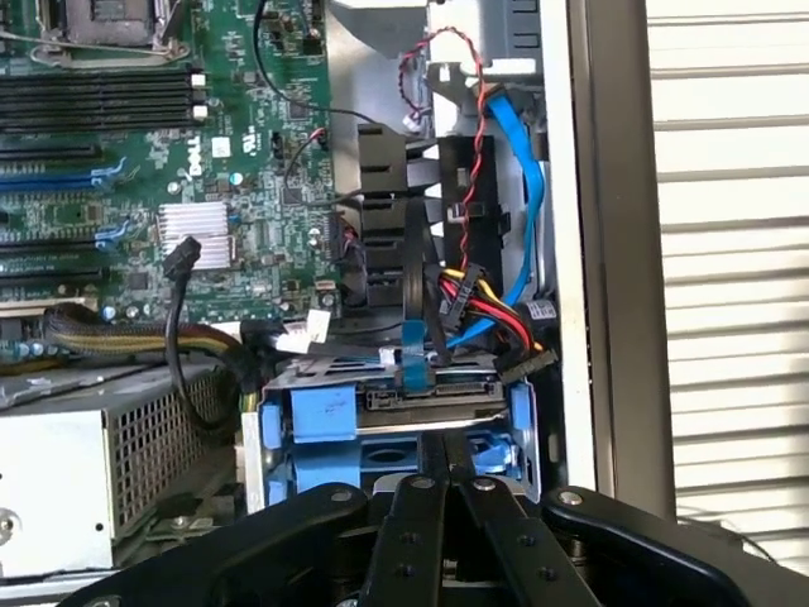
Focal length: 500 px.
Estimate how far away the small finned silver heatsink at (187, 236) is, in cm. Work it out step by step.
Physical span ≈ 4.5 cm
Edge pixels: (161, 238), (228, 234)
Span in pixels = √((228 - 161)² + (238 - 234)²) = 67 px
Depth = focal length · physical span / span in pixels = 500 · 4.5 / 67 = 33.6 cm
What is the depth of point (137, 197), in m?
0.34
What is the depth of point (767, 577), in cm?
7.7
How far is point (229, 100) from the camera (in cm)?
34.1
